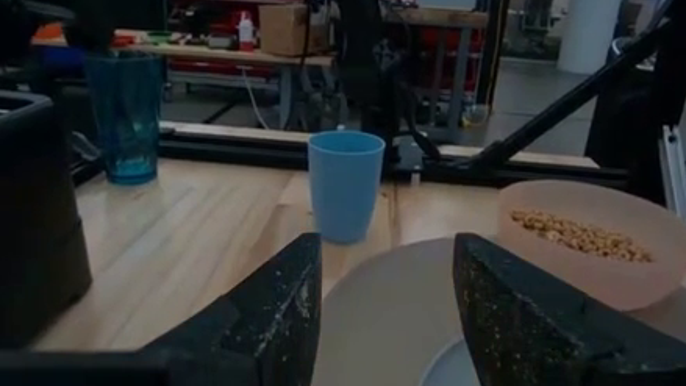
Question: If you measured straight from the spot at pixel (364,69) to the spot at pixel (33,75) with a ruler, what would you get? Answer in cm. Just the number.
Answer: 277.7

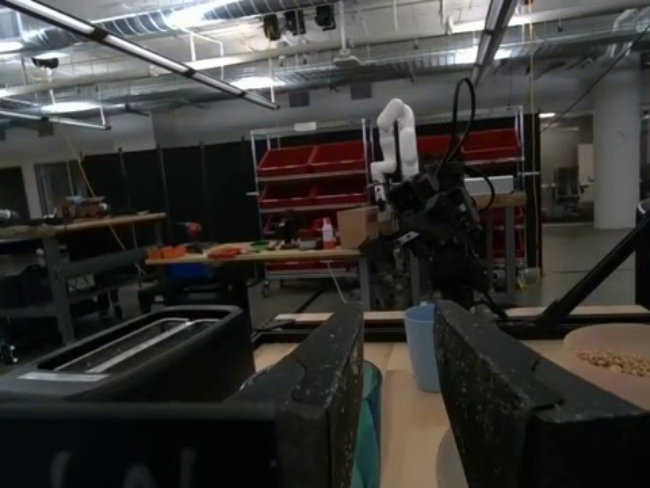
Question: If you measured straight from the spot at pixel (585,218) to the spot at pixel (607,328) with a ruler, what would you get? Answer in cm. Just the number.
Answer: 489.3

